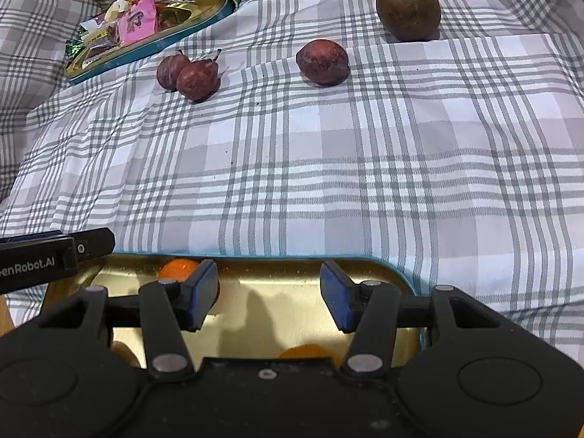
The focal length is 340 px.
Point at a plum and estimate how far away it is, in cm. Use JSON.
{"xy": [322, 60], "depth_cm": 25.5}
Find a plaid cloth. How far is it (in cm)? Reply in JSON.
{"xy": [460, 159], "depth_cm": 19.9}
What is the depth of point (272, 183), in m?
0.246
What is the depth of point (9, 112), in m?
0.409
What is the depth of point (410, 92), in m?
0.241
